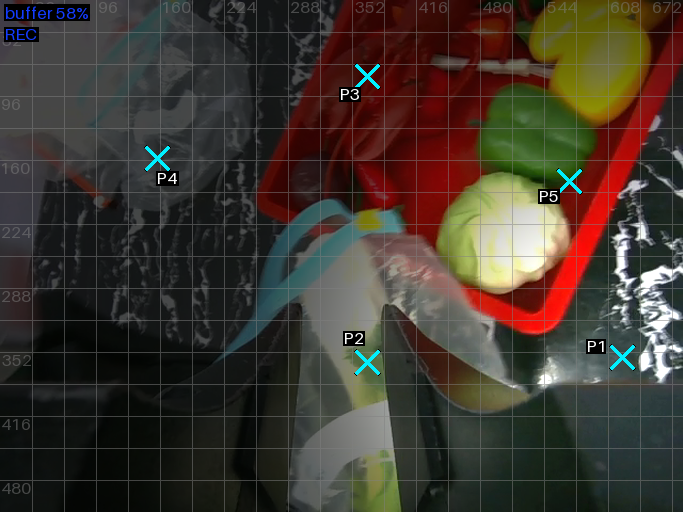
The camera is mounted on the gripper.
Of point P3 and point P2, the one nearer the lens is point P2.
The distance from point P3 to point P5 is 7.7 inches.
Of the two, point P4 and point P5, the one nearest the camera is point P5.
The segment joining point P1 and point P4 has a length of 21.8 inches.
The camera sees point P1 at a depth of 13.2 inches.
